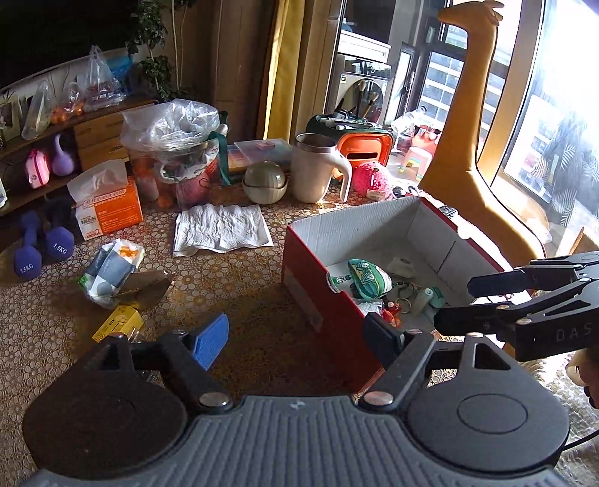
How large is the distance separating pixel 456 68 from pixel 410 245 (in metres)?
2.680

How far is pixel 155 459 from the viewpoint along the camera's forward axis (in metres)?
0.036

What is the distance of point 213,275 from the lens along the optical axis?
420mm

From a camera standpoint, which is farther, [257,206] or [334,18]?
[334,18]

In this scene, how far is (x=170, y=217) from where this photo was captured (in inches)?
20.11

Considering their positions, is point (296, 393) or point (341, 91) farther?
point (341, 91)

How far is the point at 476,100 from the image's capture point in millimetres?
753

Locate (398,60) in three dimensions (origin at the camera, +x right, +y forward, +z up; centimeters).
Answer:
(90.7, 196.7, 168.8)

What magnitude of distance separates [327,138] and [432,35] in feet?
8.574

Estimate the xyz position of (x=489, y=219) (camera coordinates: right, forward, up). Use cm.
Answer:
(71.6, 86.1, 11.0)

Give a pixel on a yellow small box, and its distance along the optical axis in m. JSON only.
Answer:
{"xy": [118, 322], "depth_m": 0.296}

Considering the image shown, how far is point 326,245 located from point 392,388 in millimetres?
368

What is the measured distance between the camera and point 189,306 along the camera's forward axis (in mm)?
372

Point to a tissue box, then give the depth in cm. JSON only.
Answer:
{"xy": [109, 209], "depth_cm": 42.3}

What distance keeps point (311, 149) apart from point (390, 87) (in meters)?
2.181

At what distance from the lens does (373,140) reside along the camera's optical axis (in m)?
0.635

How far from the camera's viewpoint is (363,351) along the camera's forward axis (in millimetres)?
272

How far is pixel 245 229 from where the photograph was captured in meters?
0.506

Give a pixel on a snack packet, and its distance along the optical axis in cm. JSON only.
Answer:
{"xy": [111, 268], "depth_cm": 34.4}

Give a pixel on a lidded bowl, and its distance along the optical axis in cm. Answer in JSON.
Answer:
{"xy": [265, 181], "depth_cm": 52.8}

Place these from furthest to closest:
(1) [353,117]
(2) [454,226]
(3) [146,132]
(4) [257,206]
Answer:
(1) [353,117]
(4) [257,206]
(2) [454,226]
(3) [146,132]

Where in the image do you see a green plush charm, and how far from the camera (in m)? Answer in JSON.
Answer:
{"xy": [368, 277], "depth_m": 0.374}

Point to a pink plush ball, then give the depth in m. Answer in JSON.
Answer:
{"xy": [374, 180], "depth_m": 0.609}
